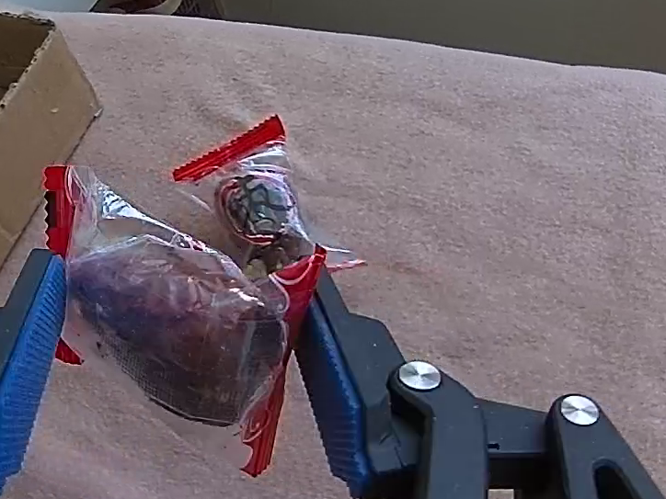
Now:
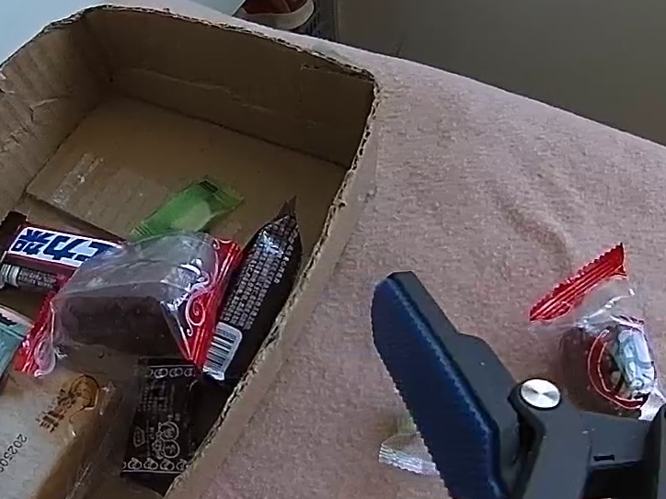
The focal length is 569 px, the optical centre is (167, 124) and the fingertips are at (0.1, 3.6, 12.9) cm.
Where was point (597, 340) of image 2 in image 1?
[224, 189]
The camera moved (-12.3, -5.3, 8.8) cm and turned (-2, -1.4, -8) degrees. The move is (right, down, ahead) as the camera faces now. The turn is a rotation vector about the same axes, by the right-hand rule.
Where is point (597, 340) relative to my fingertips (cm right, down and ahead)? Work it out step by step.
Same point in image 1: (224, 189)
Lens distortion: too large to triangulate
Estimated depth: about 14.4 cm
Right of the camera: about 14.9 cm
Down from the camera: about 7.5 cm
Offset = (right, down, depth) - fingertips = (14.9, 7.5, 14.4) - (0.1, 3.6, 12.9) = (14.8, 3.9, 1.5) cm
Between the fingers? no
